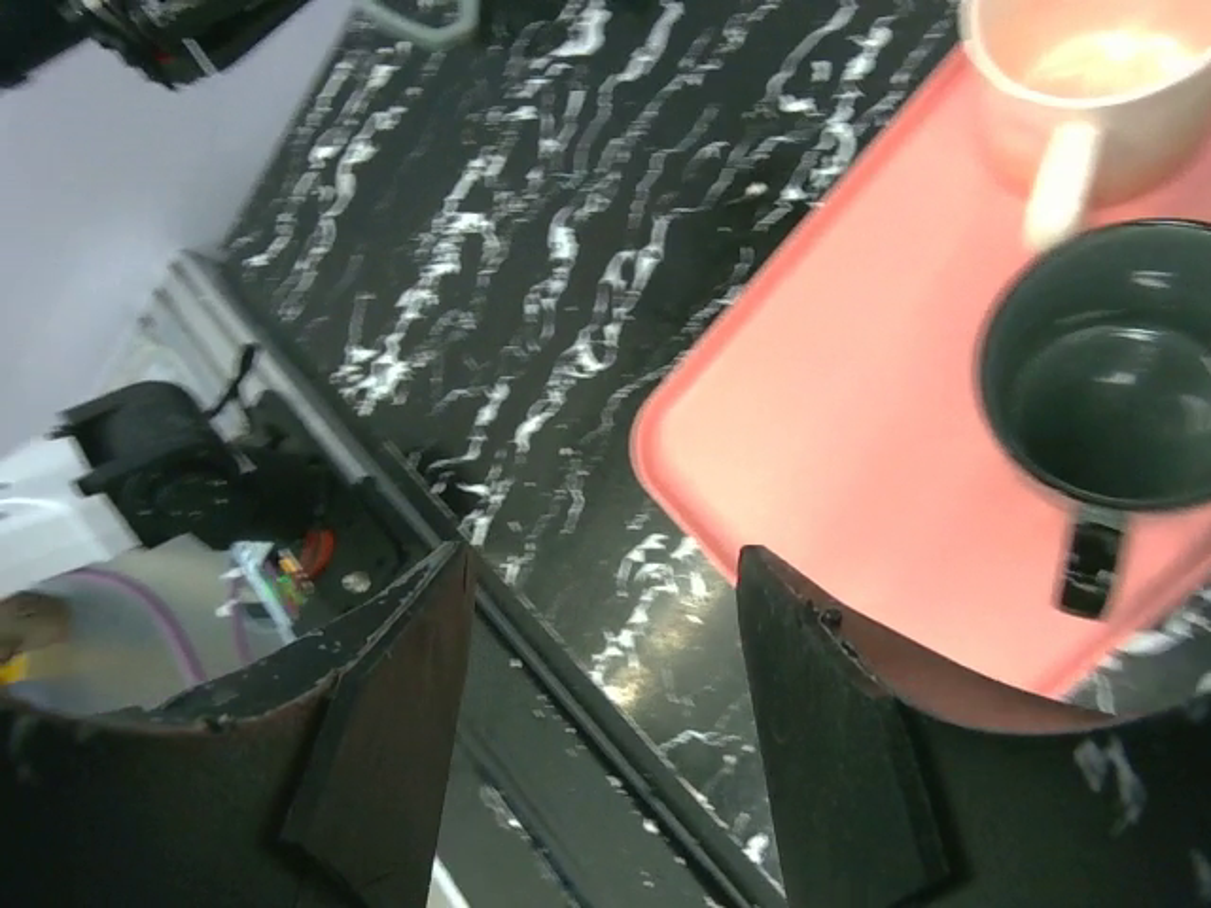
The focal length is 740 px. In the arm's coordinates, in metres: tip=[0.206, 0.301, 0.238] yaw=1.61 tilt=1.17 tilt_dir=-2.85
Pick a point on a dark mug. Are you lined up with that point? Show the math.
Dark mug: at (1107, 388)
Spot straight below the gripper: (861, 597)
Error right in the picture ≈ 0.104 m
Error up in the picture ≈ 0.077 m
Picture right, in the arm's axes = (cos(yaw), sin(yaw)) = (cos(1.61), sin(1.61)) = (-0.039, 0.999)
Picture up, in the arm's axes = (-sin(yaw), cos(yaw)) = (-0.999, -0.039)
Move = error right × picture right + error up × picture up = 0.104 × (-0.039, 0.999) + 0.077 × (-0.999, -0.039) = (-0.081, 0.101) m
Target = tip + move = (0.206, 0.301) + (-0.081, 0.101) = (0.125, 0.402) m
Length of the move = √((-0.081)² + 0.101²) = 0.129 m
Lined up (within 0.02 m)? 0.129 ≥ 0.02, so no
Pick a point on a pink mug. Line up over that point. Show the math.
Pink mug: at (1088, 65)
Spot straight below the gripper: (861, 597)
Error right in the picture ≈ 0.117 m
Error up in the picture ≈ 0.221 m
Picture right, in the arm's axes = (cos(yaw), sin(yaw)) = (cos(1.61), sin(1.61)) = (-0.039, 0.999)
Picture up, in the arm's axes = (-sin(yaw), cos(yaw)) = (-0.999, -0.039)
Move = error right × picture right + error up × picture up = 0.117 × (-0.039, 0.999) + 0.221 × (-0.999, -0.039) = (-0.225, 0.108) m
Target = tip + move = (0.206, 0.301) + (-0.225, 0.108) = (-0.019, 0.409) m
Length of the move = √((-0.225)² + 0.108²) = 0.250 m
Lined up before moving (within 0.02 m)? 0.250 ≥ 0.02, so no
